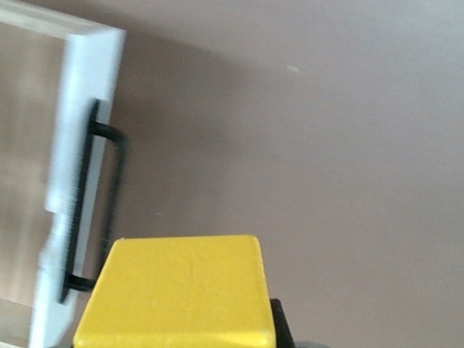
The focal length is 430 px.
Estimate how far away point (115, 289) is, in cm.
12.8
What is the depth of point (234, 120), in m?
0.481
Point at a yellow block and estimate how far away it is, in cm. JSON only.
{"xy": [174, 343], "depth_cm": 10.7}
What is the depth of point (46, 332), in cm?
39.4
